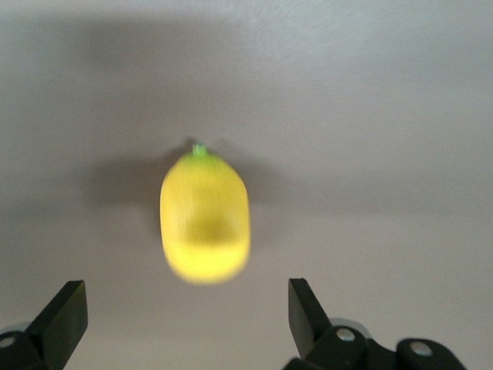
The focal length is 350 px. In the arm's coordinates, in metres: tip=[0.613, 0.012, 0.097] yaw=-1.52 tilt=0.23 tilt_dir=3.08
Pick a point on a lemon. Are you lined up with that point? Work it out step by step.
Lemon: at (203, 199)
Spot straight below the gripper: (193, 235)
Gap right in the image ≈ 0.006 m
Gap up in the image ≈ 0.021 m
Image right, in the arm's axes = (cos(yaw), sin(yaw)) = (cos(-1.52), sin(-1.52)) = (0.051, -0.999)
Image up, in the arm's axes = (-sin(yaw), cos(yaw)) = (0.999, 0.051)
Move = gap right * image right + gap up * image up = 0.006 * (0.051, -0.999) + 0.021 * (0.999, 0.051) = (0.021, -0.005) m
Target = tip + move = (0.613, 0.012) + (0.021, -0.005) = (0.634, 0.007) m
Distance to move = sqrt(0.021^2 + (-0.005)^2) = 0.022 m
Lined up (within 0.02 m)? 0.022 >= 0.02, so no
